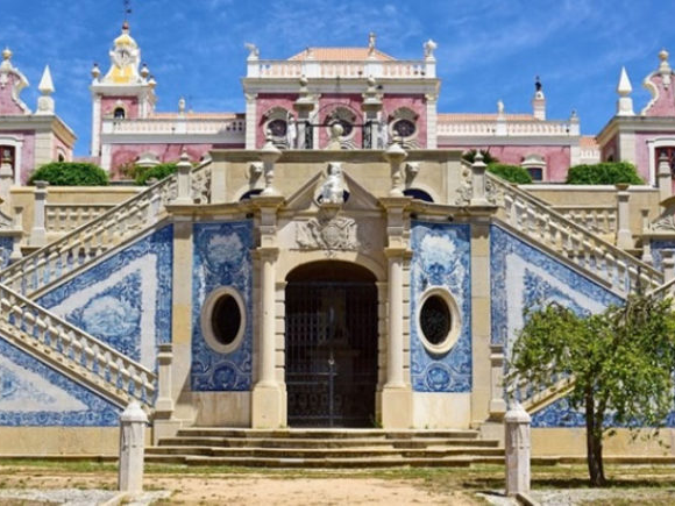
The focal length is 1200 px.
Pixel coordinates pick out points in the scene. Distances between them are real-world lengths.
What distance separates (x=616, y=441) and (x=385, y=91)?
3344 centimetres

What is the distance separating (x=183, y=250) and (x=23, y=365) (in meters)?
3.70

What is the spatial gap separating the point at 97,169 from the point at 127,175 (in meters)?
7.22

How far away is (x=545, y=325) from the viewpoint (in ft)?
55.9

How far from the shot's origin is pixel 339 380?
2328cm

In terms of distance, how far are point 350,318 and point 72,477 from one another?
25.9 ft

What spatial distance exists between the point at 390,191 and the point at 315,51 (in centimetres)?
3543

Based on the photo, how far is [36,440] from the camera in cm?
2155

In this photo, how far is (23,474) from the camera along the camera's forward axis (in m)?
18.3

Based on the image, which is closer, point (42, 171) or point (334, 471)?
point (334, 471)

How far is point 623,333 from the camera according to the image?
16.7m

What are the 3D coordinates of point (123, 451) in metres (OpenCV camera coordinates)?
(-2.79, 2.60, 15.63)

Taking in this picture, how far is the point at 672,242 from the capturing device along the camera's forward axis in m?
26.5

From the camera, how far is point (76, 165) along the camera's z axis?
4204 cm

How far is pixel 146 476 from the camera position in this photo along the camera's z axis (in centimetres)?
1810

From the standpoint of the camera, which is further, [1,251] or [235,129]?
[235,129]

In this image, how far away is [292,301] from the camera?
917 inches

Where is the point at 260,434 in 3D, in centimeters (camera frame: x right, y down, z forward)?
(-134, 314, 2078)

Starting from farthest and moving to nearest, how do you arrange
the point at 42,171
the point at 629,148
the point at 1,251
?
the point at 629,148, the point at 42,171, the point at 1,251

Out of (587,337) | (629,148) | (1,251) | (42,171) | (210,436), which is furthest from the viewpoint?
(629,148)

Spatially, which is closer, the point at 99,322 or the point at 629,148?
the point at 99,322

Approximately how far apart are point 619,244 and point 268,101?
92.2 ft

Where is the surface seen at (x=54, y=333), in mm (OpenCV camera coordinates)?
(-5186, 1470, 21902)
